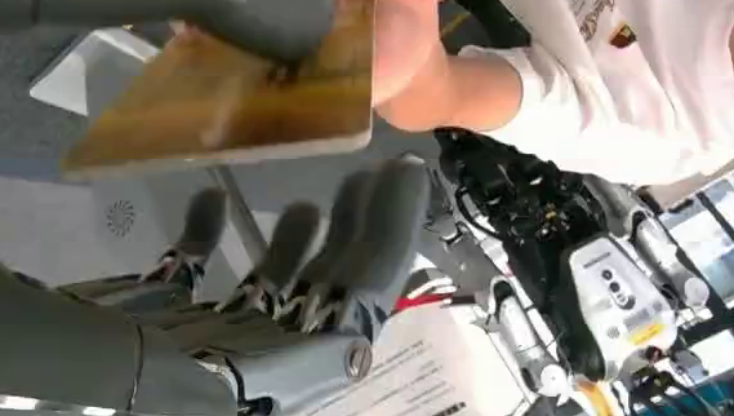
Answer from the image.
Q: I need to know if pixel column 499, row 169 is closer than 1 m to the camera. Yes or no?
A: No.
Q: does pixel column 437, row 213 sit closer to the lens than pixel column 57, row 266 does
Yes or no?
A: Yes.
Q: I need to know: is pixel column 606, row 213 nearer the camera than pixel column 659, row 370 is? Yes or no?
A: No.
Q: Say the depth of pixel column 476, row 246. (Unit: m)
A: 1.85 m.
Q: What's the range from the camera to pixel column 630, row 238, in m?
A: 1.92 m.
Q: Determine the distance from pixel column 57, row 266 to pixel column 659, row 370. (Unit: m)
A: 2.53 m.
